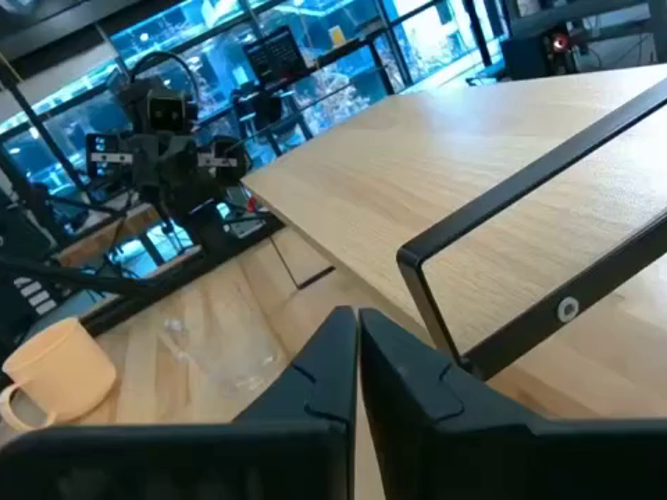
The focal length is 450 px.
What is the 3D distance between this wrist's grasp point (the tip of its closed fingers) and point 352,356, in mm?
31

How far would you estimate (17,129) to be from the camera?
3366 mm

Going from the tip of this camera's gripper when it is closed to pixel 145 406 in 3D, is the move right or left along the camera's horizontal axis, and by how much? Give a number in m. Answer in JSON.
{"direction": "left", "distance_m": 0.201}

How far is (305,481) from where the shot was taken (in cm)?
3.5

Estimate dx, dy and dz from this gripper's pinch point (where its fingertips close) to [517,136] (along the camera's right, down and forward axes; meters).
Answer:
(0.084, -0.075, 0.118)

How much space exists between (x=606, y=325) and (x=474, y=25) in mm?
4555

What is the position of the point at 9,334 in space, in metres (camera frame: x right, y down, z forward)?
(-0.495, 0.128, 0.672)

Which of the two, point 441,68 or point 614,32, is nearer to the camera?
point 614,32

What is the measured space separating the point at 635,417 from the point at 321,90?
4.295 m

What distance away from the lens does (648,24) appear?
265.4cm

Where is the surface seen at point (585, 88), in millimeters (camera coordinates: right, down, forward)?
(136, -88, 246)

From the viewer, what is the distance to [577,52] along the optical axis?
9.997 feet

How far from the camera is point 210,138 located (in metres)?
0.567

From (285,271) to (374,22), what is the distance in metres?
4.188

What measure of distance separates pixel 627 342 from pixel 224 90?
4270 millimetres

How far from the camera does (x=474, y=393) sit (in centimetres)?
6.7

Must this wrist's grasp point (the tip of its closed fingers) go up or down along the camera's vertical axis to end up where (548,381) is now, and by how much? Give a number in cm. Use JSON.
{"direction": "down", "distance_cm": 6.1}

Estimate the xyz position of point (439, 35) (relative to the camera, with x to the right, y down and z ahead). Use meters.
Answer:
(1.007, -2.040, 4.295)

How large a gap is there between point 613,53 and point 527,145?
3.381m

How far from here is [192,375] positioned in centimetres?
46.9

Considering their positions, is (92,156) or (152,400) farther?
(92,156)

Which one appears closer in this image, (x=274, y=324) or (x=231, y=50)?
(x=274, y=324)

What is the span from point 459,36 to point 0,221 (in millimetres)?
4059

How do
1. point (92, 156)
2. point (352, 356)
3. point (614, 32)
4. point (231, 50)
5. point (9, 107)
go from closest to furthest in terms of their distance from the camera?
point (352, 356)
point (92, 156)
point (614, 32)
point (9, 107)
point (231, 50)

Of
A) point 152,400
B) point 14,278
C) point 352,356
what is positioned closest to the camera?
point 352,356

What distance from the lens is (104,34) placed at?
12.992 feet

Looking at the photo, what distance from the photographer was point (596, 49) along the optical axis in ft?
9.691
